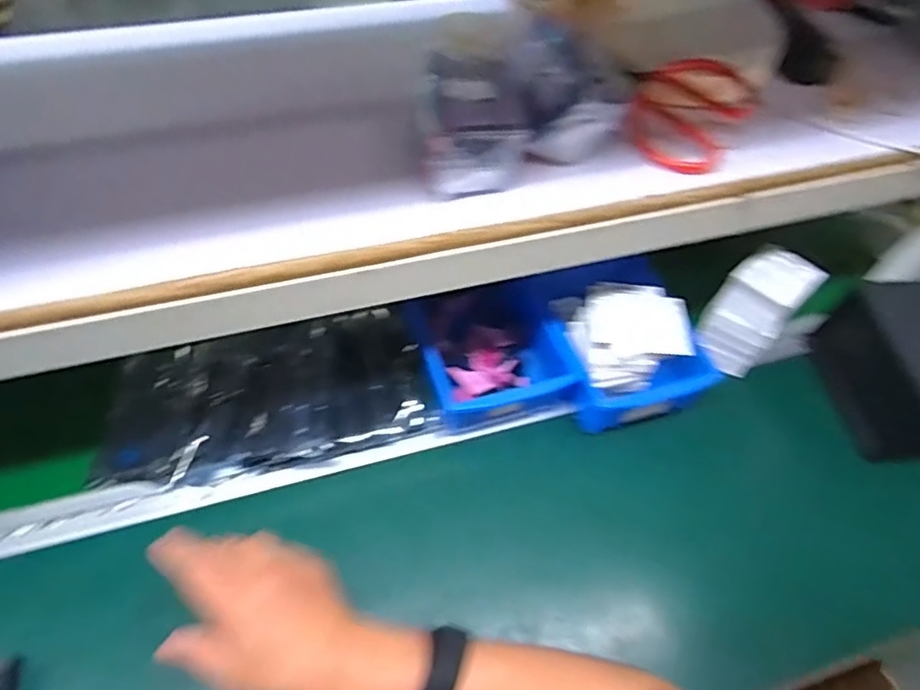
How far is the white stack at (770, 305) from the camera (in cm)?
61.0
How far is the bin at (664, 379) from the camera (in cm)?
58.4
